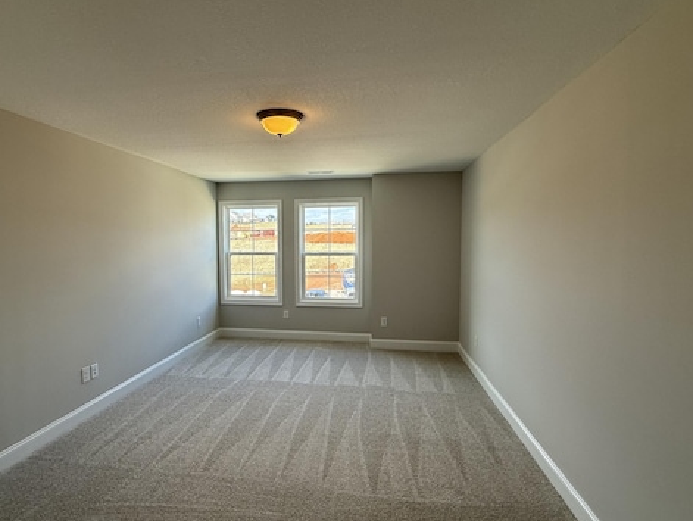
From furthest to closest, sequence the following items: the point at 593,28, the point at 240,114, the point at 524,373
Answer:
1. the point at 524,373
2. the point at 240,114
3. the point at 593,28

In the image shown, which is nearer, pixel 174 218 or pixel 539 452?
pixel 539 452

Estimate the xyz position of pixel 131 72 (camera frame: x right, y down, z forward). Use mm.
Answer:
(-1089, -943, 1791)

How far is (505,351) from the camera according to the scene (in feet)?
10.9

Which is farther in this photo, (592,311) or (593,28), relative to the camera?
(592,311)

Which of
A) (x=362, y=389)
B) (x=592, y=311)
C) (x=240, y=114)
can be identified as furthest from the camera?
(x=362, y=389)

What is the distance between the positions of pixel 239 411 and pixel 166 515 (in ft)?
4.09

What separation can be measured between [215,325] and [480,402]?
3718 mm

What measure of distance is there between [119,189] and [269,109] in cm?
192

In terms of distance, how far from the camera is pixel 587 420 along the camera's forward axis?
2.06m

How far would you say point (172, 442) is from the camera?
8.58ft

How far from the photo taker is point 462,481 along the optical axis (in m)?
2.37

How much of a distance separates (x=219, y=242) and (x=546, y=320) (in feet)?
14.5

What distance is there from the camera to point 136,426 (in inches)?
111

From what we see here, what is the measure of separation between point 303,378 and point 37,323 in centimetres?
244

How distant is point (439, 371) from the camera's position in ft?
14.3

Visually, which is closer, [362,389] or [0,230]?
[0,230]

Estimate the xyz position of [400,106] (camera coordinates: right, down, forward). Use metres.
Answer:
(0.33, -0.98, 2.47)

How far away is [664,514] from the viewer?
1.54m

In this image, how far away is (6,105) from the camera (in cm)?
213

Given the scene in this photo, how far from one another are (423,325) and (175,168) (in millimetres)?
3706

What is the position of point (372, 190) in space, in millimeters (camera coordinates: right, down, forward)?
(314, -930, 5113)

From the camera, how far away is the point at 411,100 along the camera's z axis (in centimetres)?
237
